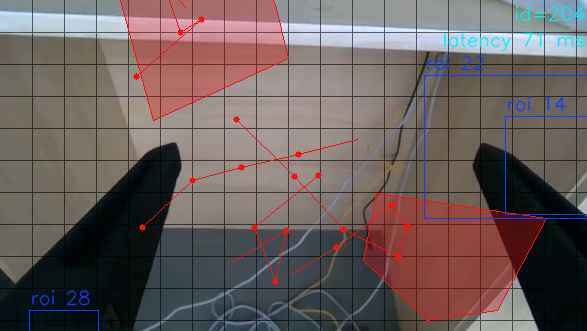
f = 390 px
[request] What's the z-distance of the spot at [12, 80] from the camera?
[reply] About 57 centimeters
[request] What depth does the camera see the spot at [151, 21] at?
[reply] About 28 centimeters
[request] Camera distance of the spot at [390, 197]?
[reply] About 111 centimeters
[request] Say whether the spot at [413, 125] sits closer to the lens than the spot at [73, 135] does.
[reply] No
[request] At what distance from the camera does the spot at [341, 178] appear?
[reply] About 109 centimeters
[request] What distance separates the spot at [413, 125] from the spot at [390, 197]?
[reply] About 27 centimeters
